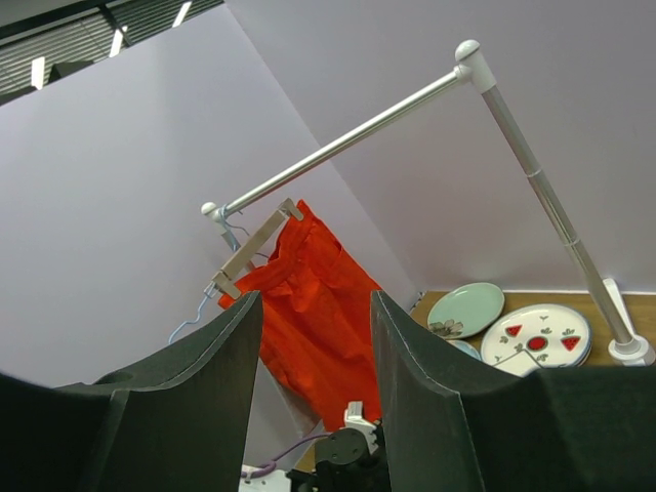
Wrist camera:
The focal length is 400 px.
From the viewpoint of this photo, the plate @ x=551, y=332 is 31 in away.
